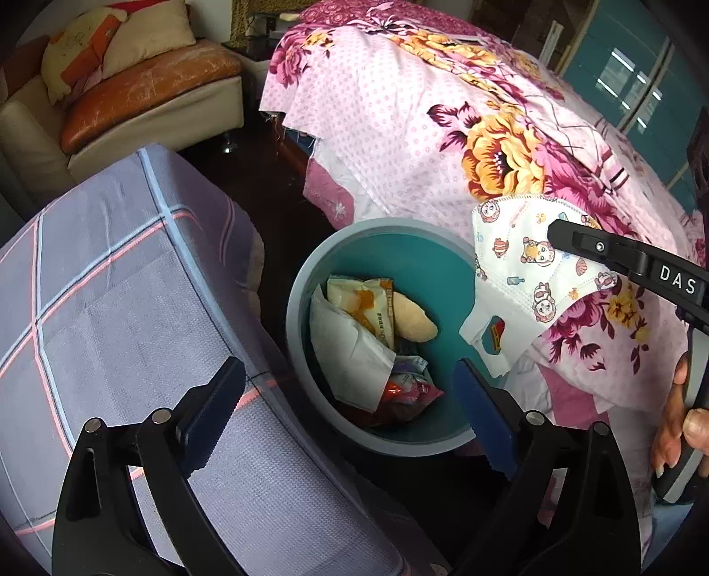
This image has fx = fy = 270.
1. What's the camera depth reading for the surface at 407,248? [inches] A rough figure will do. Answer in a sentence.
The estimated depth of the surface at 407,248 from the camera is 12 inches.
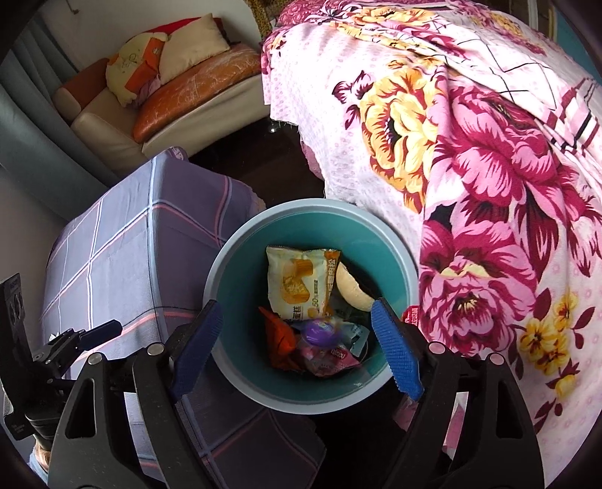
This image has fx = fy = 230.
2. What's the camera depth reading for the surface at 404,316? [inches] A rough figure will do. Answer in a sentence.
The estimated depth of the surface at 404,316 from the camera is 8 inches.
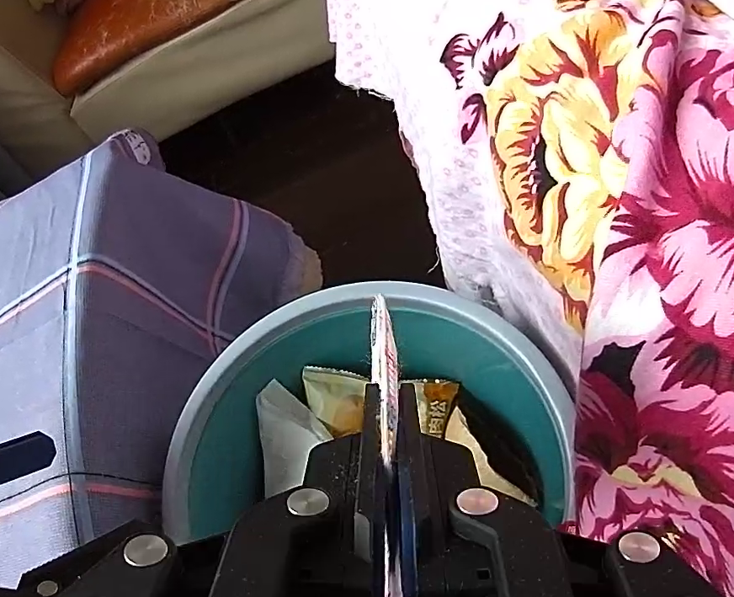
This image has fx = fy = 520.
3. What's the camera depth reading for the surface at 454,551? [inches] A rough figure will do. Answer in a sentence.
The estimated depth of the surface at 454,551 from the camera is 3 inches.
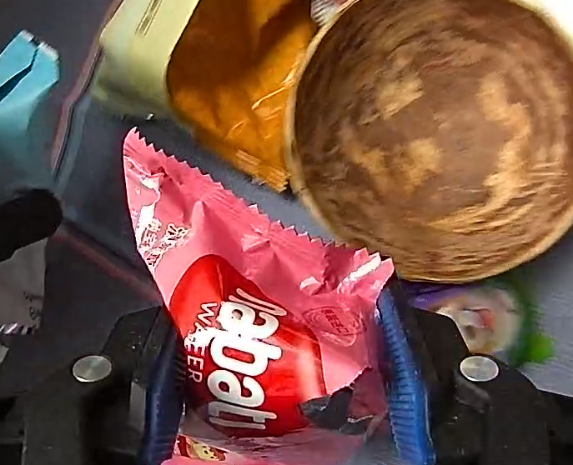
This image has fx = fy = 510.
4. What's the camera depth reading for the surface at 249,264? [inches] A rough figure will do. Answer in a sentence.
The estimated depth of the surface at 249,264 from the camera is 4 inches.
